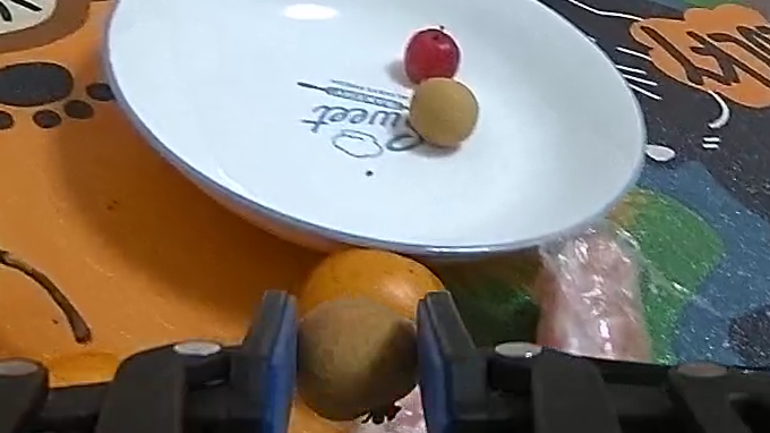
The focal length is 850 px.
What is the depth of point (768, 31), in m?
0.540
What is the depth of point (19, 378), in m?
0.093
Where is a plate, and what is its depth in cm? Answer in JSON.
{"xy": [255, 150], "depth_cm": 30.9}
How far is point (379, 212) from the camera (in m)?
0.294
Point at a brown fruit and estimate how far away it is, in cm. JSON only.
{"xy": [353, 358], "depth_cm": 13.8}
